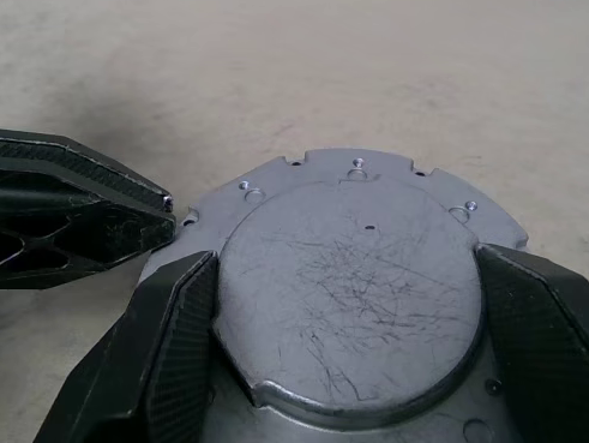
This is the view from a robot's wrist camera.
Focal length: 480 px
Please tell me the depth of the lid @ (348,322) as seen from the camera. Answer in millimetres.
about 91 millimetres
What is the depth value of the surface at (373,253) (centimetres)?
about 10.1 centimetres
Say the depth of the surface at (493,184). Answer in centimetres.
about 16.1 centimetres
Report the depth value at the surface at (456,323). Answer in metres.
about 0.090 metres
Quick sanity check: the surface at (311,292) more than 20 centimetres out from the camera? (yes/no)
no
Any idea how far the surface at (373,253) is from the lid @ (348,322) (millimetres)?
about 17 millimetres
